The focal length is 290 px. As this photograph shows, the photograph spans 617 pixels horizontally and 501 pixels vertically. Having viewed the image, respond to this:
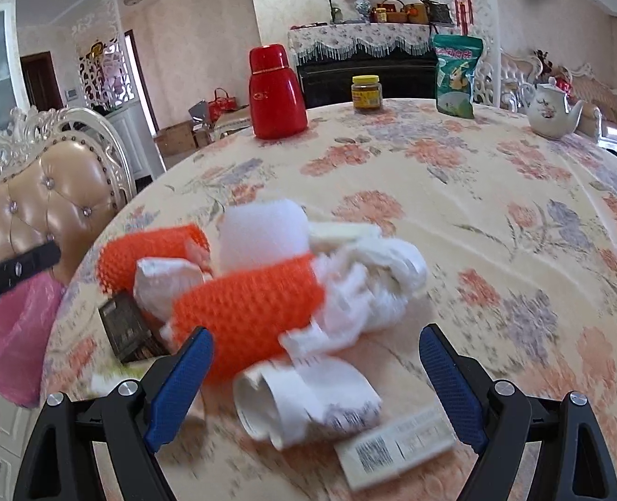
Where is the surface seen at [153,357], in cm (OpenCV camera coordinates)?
(-12.8, 8.7, 20.0)

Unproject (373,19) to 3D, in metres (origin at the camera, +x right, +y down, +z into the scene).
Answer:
(0.550, -2.025, 1.866)

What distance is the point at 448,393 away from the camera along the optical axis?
79 millimetres

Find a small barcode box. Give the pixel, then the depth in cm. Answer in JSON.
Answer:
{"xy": [396, 450], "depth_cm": 12.8}

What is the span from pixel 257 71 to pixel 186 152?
352.1 cm

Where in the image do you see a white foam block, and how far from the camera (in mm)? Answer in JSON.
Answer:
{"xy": [264, 235], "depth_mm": 234}

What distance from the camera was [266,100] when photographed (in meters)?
0.600

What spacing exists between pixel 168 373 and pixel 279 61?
0.682m

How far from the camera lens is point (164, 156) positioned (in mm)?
3604

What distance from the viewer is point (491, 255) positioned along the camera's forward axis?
0.840 ft

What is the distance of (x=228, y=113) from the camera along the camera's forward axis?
2.842 meters

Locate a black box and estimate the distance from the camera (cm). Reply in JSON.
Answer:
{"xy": [129, 328], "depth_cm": 20.0}

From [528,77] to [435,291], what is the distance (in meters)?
3.619

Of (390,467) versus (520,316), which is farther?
(520,316)

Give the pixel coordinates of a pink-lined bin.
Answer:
(17,328)

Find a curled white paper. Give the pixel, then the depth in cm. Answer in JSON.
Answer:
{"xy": [306, 398], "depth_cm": 13.2}

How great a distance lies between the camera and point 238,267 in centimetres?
23.6

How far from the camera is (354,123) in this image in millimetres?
668

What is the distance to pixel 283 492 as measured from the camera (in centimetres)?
12.9

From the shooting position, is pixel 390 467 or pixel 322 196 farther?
pixel 322 196

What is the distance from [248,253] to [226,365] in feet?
0.317

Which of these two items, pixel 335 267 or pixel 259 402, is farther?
pixel 335 267
